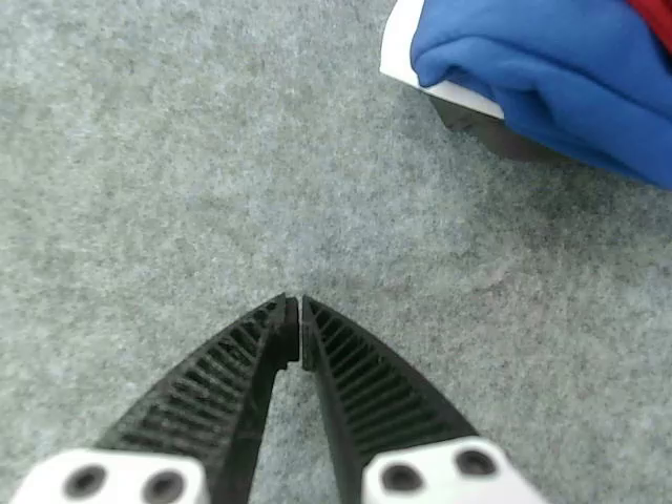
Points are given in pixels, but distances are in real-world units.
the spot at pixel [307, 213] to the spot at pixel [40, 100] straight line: 8 centimeters.
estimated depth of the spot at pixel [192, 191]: 14 centimeters.
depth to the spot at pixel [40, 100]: 13 centimeters.
